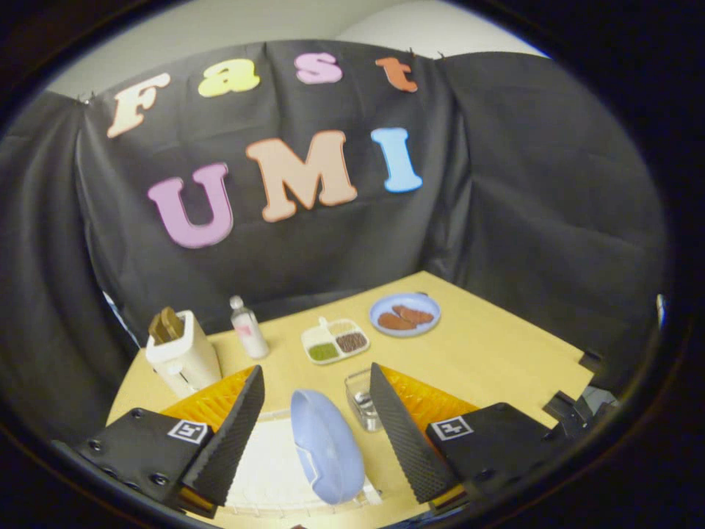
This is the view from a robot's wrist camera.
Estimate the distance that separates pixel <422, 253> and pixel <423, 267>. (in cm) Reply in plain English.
Straight line: 7.5 centimetres.
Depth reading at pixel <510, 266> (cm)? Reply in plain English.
Roughly 96.0 centimetres from the viewpoint.
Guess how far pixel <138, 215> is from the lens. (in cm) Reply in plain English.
54.5 centimetres, roughly.
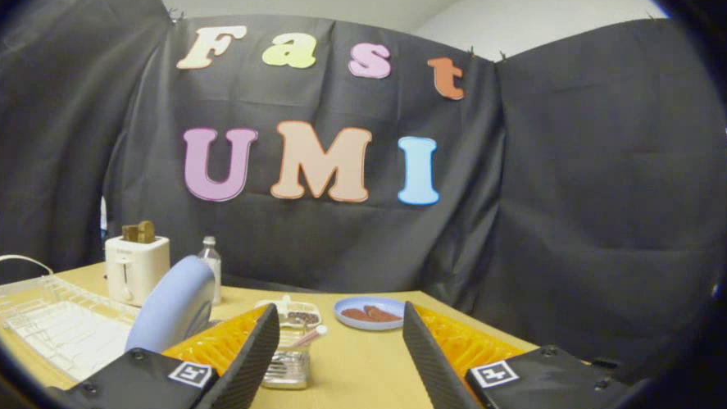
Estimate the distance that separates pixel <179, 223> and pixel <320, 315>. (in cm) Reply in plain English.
Straight line: 64.2 centimetres.
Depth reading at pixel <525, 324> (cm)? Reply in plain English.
Roughly 81.9 centimetres from the viewpoint.
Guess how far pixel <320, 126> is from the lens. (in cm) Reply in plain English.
95.7 centimetres, roughly.
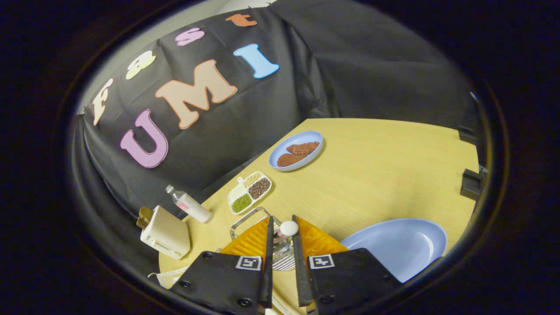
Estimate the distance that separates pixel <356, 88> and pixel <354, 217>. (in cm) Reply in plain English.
Straight line: 86.9 centimetres.
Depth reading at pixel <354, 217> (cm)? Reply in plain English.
Roughly 23.0 centimetres from the viewpoint.
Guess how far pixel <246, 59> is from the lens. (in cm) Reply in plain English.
57.7 centimetres, roughly.
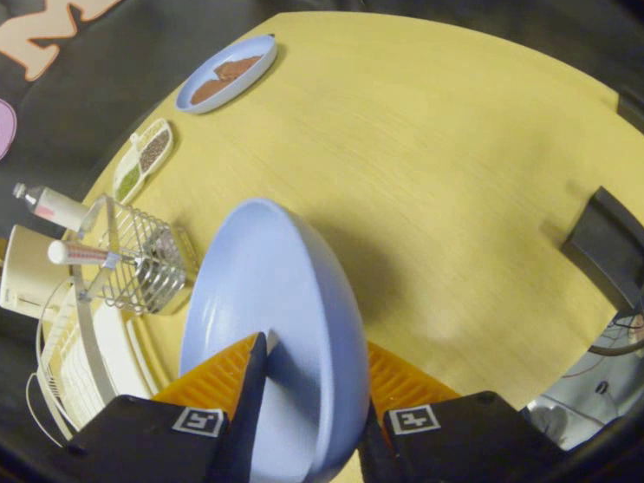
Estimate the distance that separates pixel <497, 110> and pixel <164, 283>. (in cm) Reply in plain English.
Straight line: 36.9 centimetres.
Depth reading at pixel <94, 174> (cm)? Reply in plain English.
Roughly 66.6 centimetres from the viewpoint.
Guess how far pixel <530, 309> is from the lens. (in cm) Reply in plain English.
15.4 centimetres, roughly.
